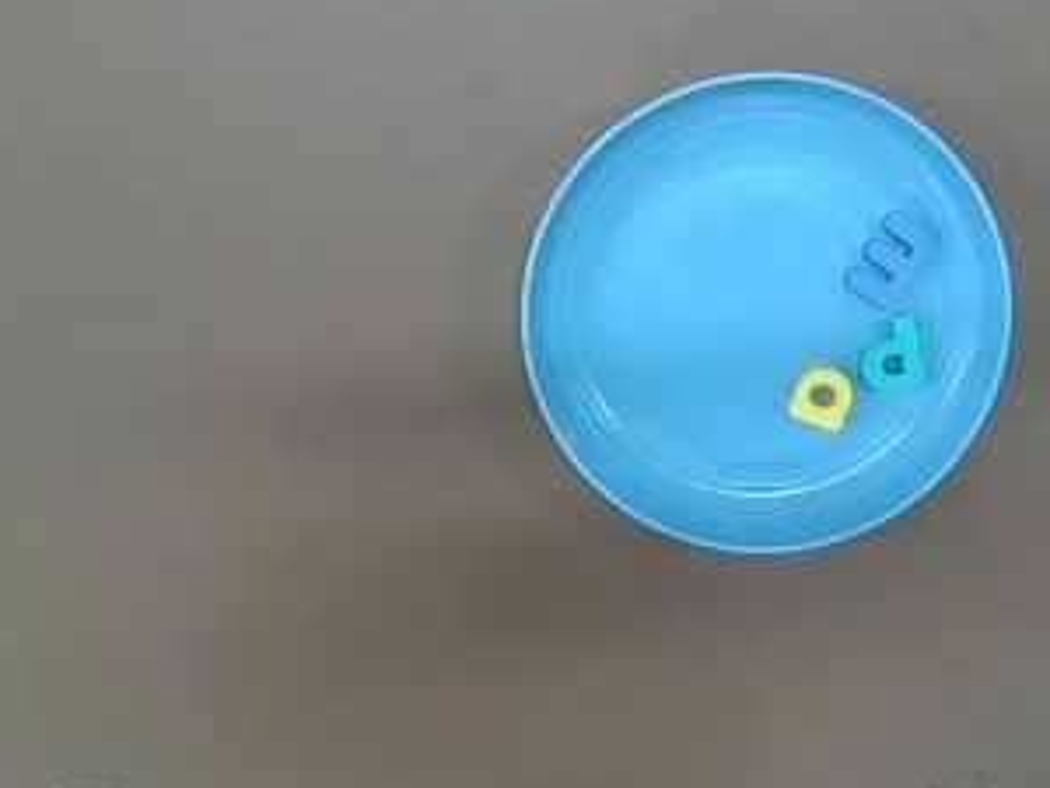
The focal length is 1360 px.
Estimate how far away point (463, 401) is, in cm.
57.7
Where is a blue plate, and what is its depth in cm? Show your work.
Pixel: (764, 302)
Endpoints: (523, 313), (1009, 313)
Apparent size = 1009 − 523 = 486 px
Real size ≈ 19.6 cm
Distance from the camera = focal length × real size ÷ apparent size = 1360 × 19.6 ÷ 486 = 54.8 cm
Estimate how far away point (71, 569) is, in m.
0.591
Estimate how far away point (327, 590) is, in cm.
59.2
